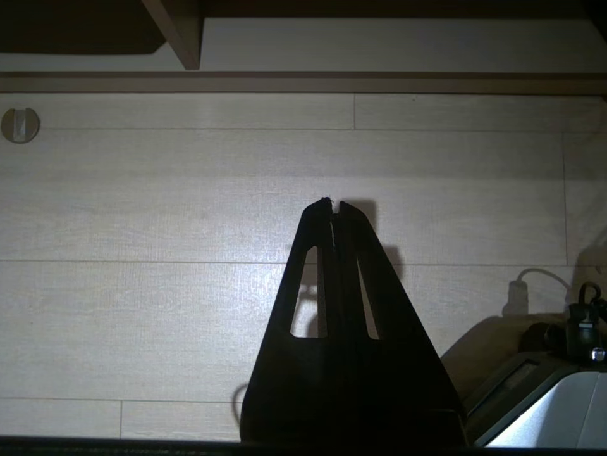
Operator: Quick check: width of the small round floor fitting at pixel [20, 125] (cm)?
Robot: approximately 5.9 cm
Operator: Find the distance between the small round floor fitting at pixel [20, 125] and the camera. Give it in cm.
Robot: approximately 60.9 cm
